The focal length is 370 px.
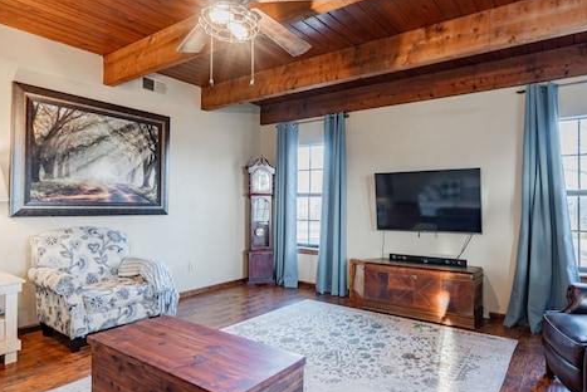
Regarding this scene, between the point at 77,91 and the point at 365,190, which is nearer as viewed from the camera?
the point at 77,91

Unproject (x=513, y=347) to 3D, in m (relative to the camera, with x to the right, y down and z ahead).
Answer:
(1.87, 1.28, 2.91)

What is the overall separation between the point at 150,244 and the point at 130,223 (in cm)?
35

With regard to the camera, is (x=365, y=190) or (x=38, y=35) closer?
(x=38, y=35)

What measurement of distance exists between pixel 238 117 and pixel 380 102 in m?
2.14

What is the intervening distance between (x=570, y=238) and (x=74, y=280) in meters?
4.38

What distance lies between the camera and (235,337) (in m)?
2.01

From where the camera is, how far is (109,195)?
163 inches

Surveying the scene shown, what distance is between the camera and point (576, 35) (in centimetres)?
306

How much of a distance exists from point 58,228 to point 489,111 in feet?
15.0

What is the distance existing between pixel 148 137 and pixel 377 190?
2.79 m

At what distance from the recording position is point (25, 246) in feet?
12.0

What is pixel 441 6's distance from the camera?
9.07 feet

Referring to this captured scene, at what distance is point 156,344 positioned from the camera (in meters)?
1.91

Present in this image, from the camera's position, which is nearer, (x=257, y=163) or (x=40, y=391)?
(x=40, y=391)

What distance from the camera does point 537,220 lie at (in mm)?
3336

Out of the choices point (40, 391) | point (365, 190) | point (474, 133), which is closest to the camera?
point (40, 391)

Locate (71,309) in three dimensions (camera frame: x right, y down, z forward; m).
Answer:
(-1.74, 0.90, 3.07)

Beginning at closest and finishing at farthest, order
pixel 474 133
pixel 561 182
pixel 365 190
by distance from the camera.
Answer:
pixel 561 182
pixel 474 133
pixel 365 190

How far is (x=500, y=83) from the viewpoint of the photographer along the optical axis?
369cm

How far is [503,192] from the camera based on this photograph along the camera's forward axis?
368 centimetres

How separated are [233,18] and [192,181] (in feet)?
10.3

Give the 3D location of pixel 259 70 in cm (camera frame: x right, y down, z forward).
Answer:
(-38, -145, 435)
